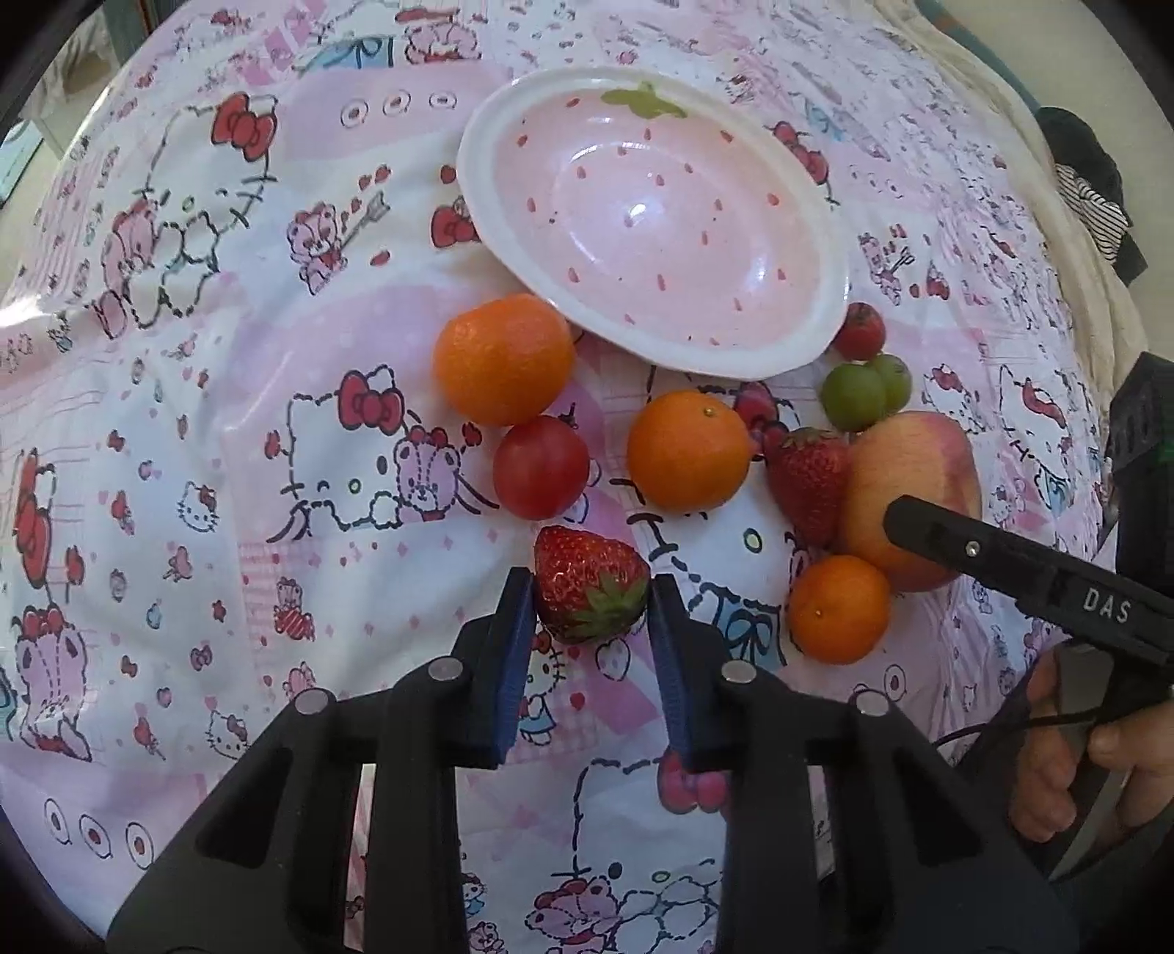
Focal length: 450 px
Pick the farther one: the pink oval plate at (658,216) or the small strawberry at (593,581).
the pink oval plate

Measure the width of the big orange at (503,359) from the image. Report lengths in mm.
43 mm

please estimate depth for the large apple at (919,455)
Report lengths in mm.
140 mm

